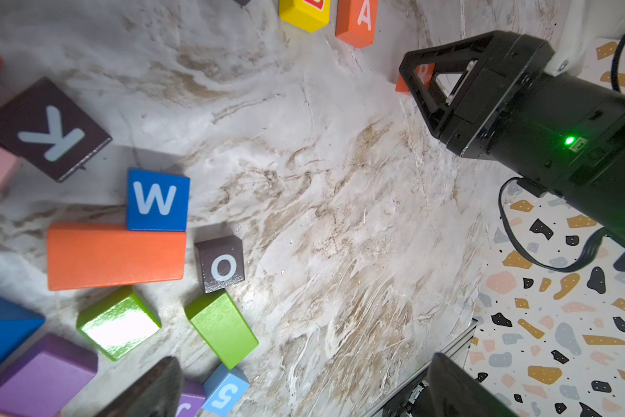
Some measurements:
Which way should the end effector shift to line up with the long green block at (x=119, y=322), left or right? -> left
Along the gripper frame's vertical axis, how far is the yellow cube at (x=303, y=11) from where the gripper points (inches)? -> 5.1in up
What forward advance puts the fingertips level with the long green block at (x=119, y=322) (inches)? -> 1.5in
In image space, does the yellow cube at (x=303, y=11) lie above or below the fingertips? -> above
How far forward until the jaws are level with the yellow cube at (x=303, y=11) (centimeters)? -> 13.4cm
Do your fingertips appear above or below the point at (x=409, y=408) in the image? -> above
